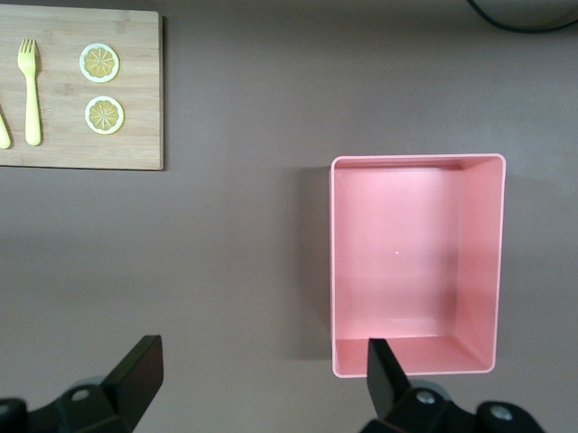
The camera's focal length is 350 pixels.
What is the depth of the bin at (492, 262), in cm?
52.0
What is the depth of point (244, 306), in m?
0.598
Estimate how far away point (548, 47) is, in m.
0.558
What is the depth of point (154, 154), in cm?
55.5
